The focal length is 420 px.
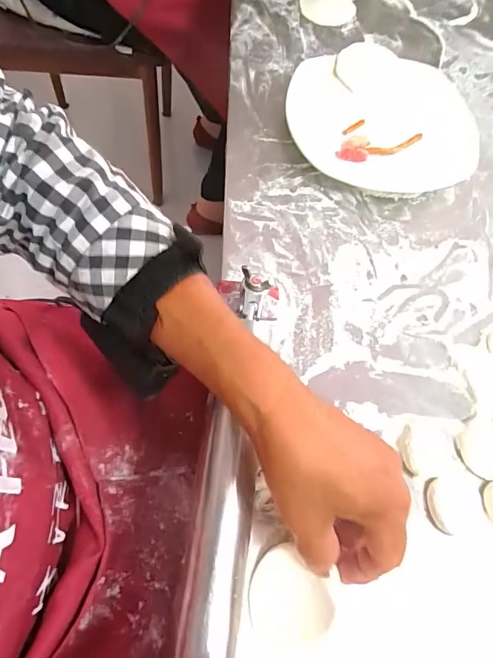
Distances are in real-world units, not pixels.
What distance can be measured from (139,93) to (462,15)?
546 mm

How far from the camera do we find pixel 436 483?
0.290 metres

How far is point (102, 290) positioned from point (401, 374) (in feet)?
0.742

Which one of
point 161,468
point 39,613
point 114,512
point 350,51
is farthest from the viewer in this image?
point 350,51

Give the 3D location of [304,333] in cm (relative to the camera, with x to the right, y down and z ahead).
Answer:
(4.4, 0.3, 33.2)

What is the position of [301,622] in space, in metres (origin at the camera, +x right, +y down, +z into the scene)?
(0.030, 0.166, 0.247)

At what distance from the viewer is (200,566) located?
0.230 meters

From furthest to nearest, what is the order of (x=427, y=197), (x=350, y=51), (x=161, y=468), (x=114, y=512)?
1. (x=350, y=51)
2. (x=427, y=197)
3. (x=161, y=468)
4. (x=114, y=512)

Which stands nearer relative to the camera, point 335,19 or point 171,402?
point 171,402

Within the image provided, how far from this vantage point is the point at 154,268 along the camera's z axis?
0.707 feet

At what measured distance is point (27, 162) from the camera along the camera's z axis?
0.210 metres

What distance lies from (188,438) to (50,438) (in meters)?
0.117

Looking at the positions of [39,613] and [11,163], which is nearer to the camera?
[11,163]

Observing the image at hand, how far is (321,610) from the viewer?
0.245m

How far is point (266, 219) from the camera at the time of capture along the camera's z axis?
1.227ft

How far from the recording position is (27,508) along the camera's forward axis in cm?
23.6

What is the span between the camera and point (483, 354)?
338mm

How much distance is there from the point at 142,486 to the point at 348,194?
0.314 m

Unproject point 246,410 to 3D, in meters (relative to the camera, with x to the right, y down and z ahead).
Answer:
(-0.001, 0.039, 0.205)

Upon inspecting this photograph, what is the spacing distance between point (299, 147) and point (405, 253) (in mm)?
145

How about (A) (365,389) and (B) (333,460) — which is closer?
(B) (333,460)

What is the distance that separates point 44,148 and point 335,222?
250 millimetres

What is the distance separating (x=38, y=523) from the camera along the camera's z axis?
248mm
